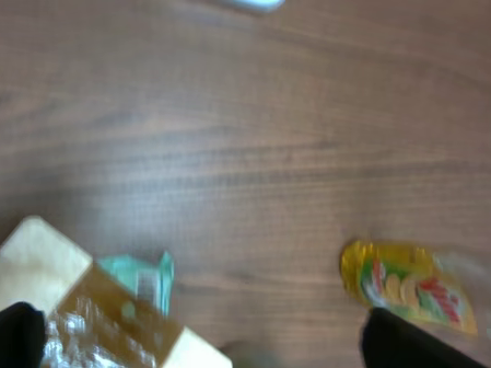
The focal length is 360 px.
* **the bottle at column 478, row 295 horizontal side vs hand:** right
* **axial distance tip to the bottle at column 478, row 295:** 9 inches
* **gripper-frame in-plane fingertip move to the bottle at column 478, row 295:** right: 12 inches, down: 7 inches
